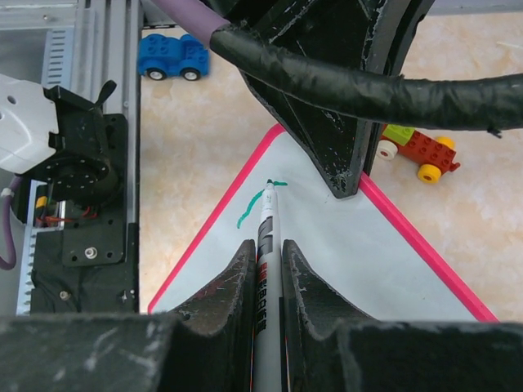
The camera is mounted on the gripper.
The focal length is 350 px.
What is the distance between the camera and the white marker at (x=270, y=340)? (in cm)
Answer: 10 cm
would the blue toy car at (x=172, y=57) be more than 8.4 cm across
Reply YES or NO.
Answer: NO
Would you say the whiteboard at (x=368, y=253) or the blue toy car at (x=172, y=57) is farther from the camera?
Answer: the blue toy car
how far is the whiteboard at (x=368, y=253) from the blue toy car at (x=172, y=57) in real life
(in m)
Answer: 0.41 m
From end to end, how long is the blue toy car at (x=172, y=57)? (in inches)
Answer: 4 in
